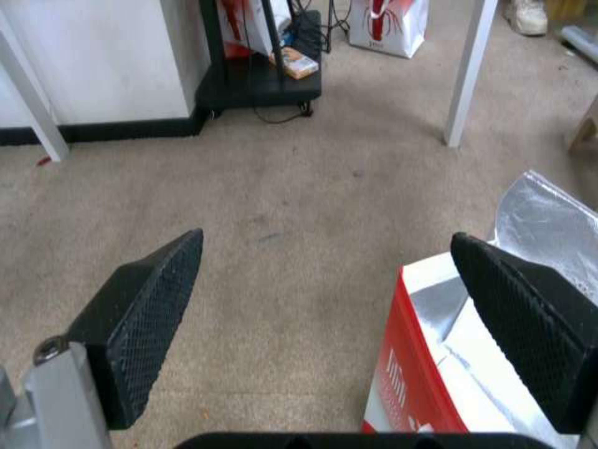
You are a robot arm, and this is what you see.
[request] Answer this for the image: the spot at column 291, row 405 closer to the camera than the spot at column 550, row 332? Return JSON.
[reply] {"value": false}
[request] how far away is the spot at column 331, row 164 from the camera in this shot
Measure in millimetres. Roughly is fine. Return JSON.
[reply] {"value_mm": 846}
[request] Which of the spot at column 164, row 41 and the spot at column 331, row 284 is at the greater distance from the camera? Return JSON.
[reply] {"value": "spot at column 164, row 41"}
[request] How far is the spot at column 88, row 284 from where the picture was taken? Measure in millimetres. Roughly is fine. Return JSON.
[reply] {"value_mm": 644}
